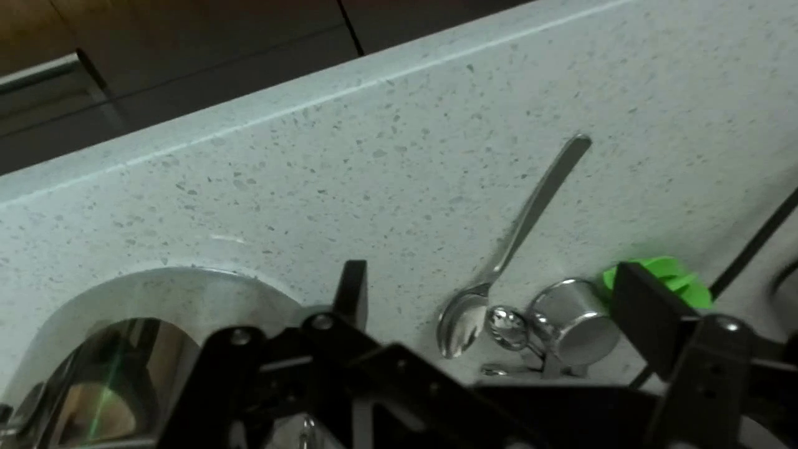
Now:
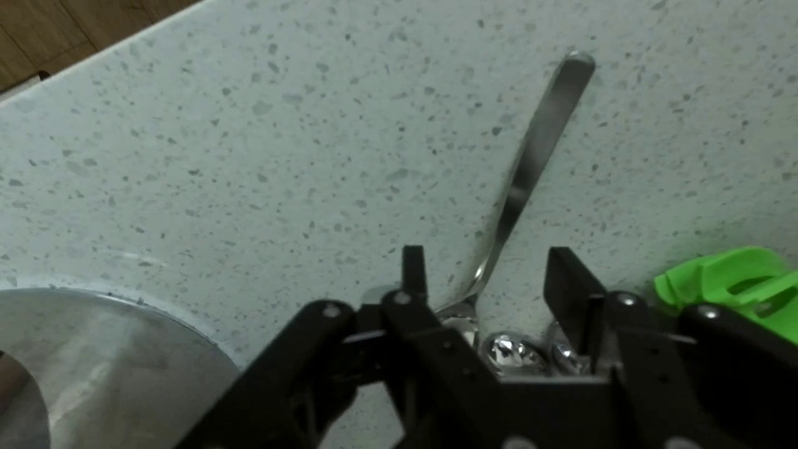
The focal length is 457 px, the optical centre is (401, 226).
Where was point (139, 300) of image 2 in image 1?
[255, 277]
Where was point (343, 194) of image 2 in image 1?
[417, 211]
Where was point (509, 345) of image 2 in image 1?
[503, 314]
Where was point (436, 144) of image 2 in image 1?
[485, 182]
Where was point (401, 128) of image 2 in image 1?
[465, 171]
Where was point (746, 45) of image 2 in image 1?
[677, 135]
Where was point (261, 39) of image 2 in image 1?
[391, 112]
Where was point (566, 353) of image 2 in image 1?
[542, 319]
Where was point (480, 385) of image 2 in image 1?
on the gripper
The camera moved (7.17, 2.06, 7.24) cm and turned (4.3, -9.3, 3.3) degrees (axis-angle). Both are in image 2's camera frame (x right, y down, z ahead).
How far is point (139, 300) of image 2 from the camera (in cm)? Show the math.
In image 1: (255, 277)
Lens distortion: small
Corrected for the turn = (255, 277) rotated by (-4.3, 9.3, -3.3) degrees = (336, 316)
Disparity in x = 336 - 139 = 197 px
Pixels from centre = 336 - 401 = -65 px
Depth = (focal length * move right - pixels from centre * move ahead) / disparity = (457 * 7.17 - (-65) * 7.24) / 197 = (3276.69 - (-470.6)) / 197 = 3747.29 / 197 = 19.0 cm
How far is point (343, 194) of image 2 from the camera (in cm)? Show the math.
In image 1: (417, 211)
Lens distortion: small
Corrected for the turn = (417, 211) rotated by (-4.3, 9.3, -3.3) degrees = (492, 242)
Disparity in x = 492 - 343 = 149 px
Pixels from centre = 492 - 401 = 91 px
Depth = (focal length * move right - pixels from centre * move ahead) / disparity = (457 * 7.17 - 91 * 7.24) / 149 = (3276.69 - 658.84) / 149 = 2617.85 / 149 = 17.6 cm
